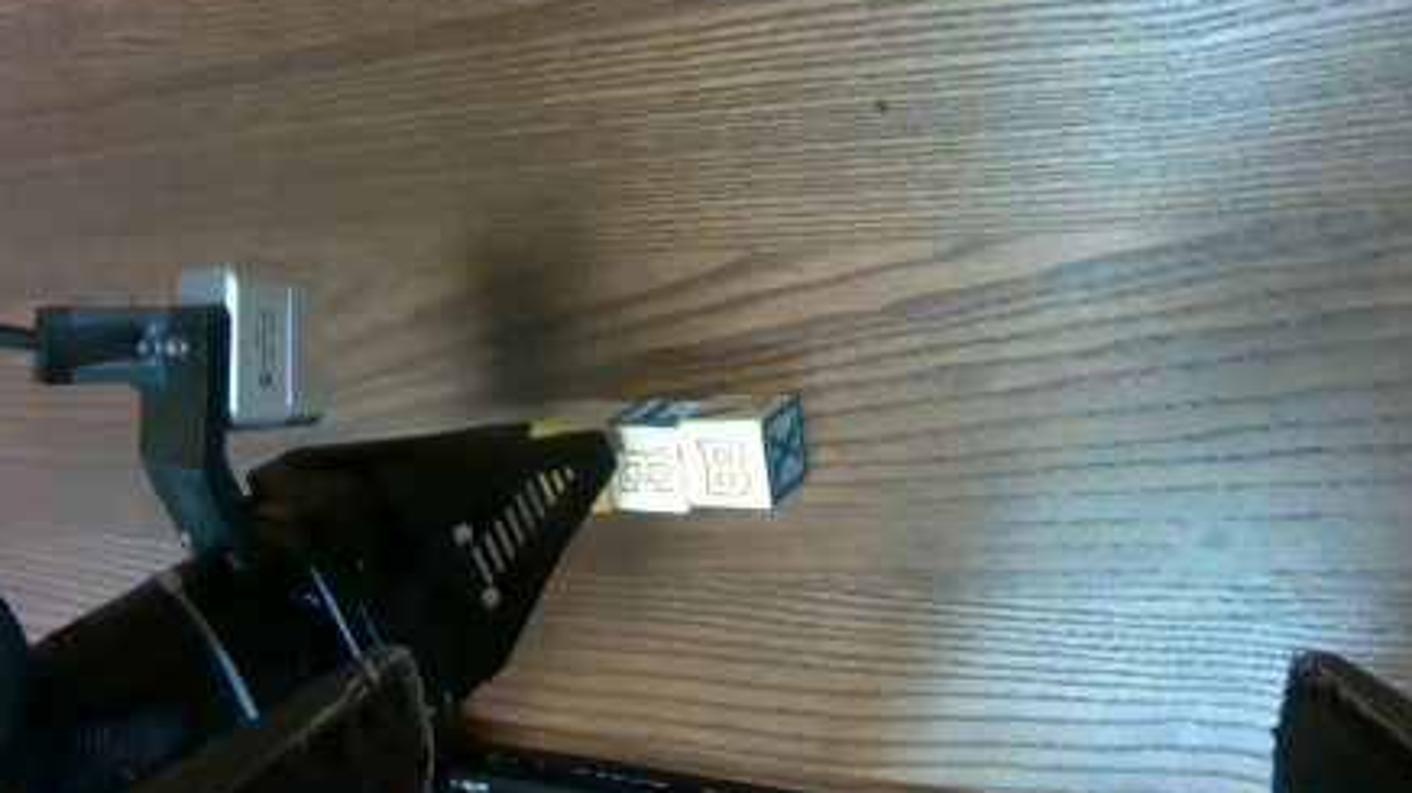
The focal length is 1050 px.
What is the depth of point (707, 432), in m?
0.336
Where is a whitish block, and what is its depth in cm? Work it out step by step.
Position in the image: (743, 428)
Edges: (684, 451), (808, 451)
Size in the image = 808 - 684 = 124 px
Actual size ≈ 4.1 cm
Distance = focal length * actual size / size in the image = 1050 * 4.1 / 124 = 34.7 cm
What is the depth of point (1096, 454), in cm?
32.0
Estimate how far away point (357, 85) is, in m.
0.396
